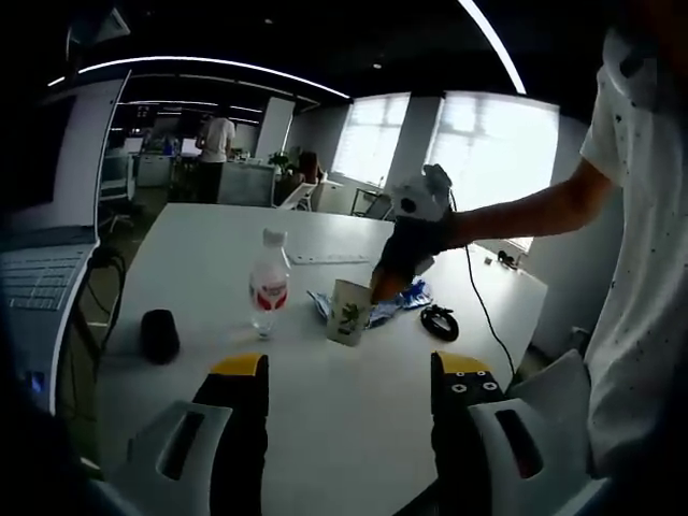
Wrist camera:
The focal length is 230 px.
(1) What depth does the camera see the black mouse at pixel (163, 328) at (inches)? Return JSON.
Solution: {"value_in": 9.1}
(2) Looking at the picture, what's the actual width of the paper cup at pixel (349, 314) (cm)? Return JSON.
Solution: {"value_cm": 5.1}
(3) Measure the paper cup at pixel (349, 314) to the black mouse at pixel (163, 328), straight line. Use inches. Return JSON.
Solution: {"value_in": 10.9}
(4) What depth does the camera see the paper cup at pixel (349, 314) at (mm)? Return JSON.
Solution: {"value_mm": 296}
